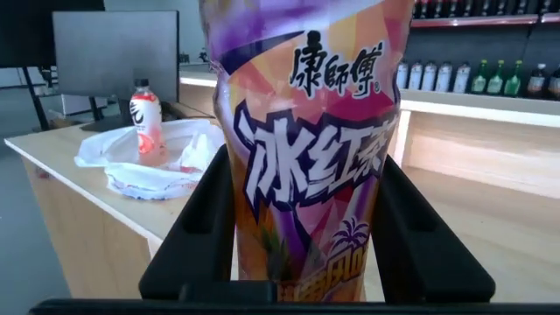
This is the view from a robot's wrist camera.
I need to know: is pixel <479, 172> nearer the camera than pixel <467, 219> is?
no

Roughly how far is pixel <465, 72> from pixel <192, 174> in the actual scene?
about 65.4 in

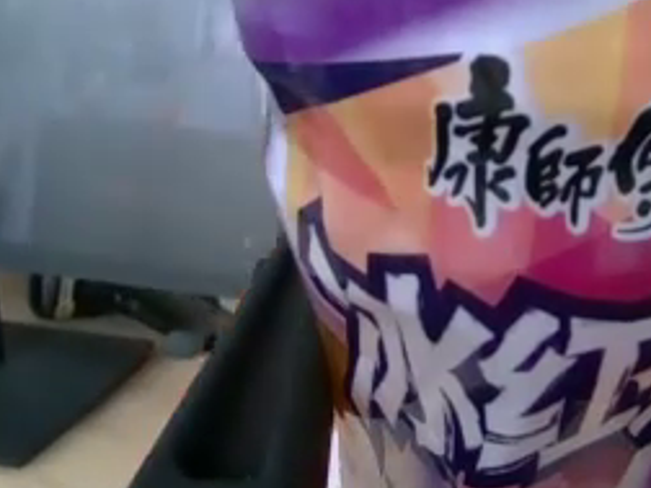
Roughly how far is pixel <391, 256> from pixel <463, 339> in the actual scene?
about 0.4 in

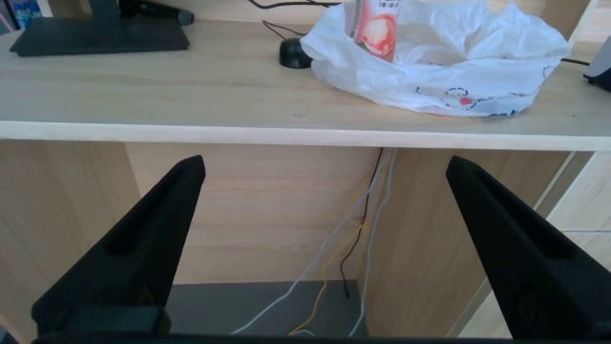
Roughly how far is pixel <45, 278> from pixel <413, 50> in the actual scene?
about 29.5 in

